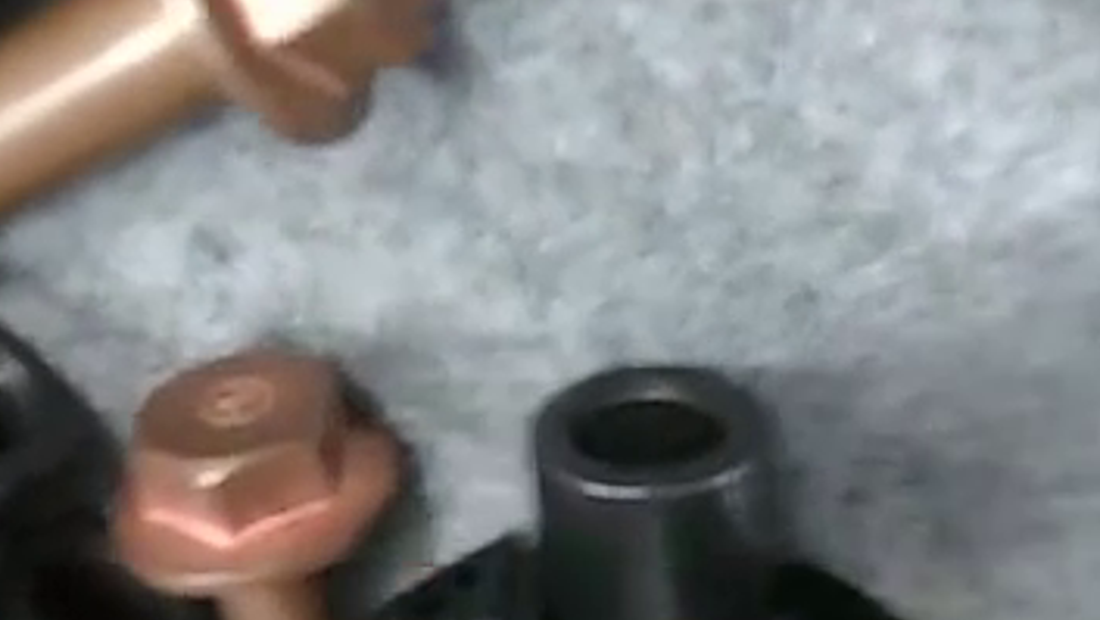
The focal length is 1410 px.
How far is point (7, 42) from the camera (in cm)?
9.8
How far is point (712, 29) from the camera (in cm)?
10.1
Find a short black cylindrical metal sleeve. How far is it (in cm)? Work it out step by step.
Location: (655, 528)
Opposite edges: (544, 602), (771, 596)
Size in the image = √((771 - 544)² + (602 - 596)²) = 227 px
Actual size ≈ 1.8 cm
Depth = focal length × actual size / size in the image = 1410 × 1.8 / 227 = 11.2 cm
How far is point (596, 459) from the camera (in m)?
0.12
